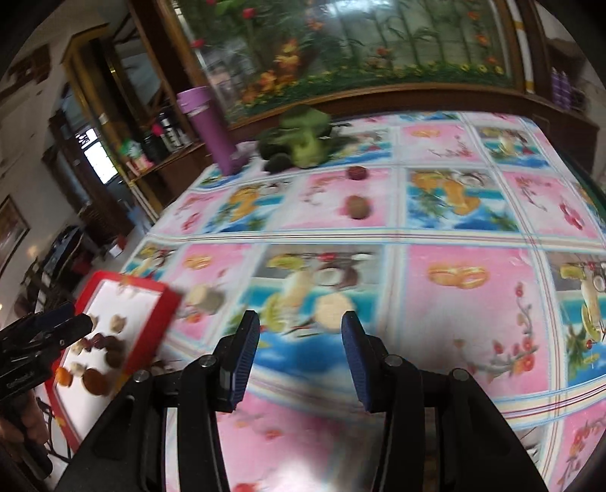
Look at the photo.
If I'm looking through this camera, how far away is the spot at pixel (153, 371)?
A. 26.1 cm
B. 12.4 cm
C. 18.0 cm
C

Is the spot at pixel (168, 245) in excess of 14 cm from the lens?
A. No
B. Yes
B

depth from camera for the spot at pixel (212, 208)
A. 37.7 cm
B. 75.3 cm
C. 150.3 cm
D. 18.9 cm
A

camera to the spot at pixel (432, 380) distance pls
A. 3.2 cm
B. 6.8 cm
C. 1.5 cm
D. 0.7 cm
B

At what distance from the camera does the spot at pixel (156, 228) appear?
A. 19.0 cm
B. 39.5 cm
B

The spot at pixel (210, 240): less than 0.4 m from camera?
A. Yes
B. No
A

